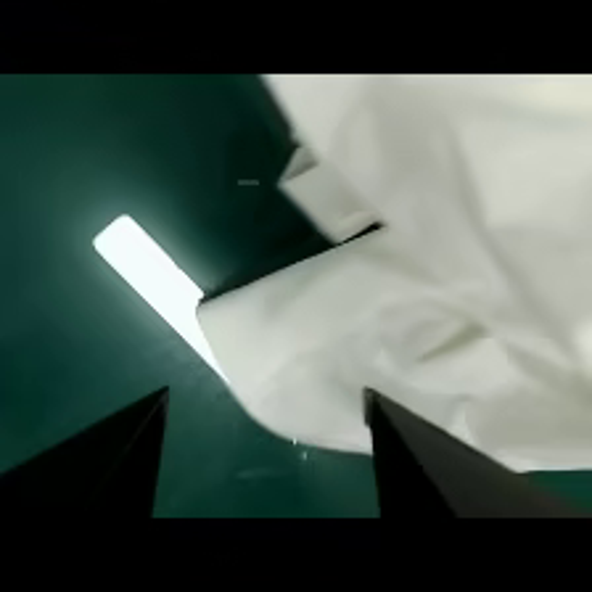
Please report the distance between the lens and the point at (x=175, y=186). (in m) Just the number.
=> 0.300
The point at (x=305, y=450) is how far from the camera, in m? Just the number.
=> 0.351
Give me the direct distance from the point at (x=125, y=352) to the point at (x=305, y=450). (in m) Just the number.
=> 0.112
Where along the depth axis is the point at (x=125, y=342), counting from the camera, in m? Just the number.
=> 0.322
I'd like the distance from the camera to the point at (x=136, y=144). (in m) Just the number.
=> 0.295
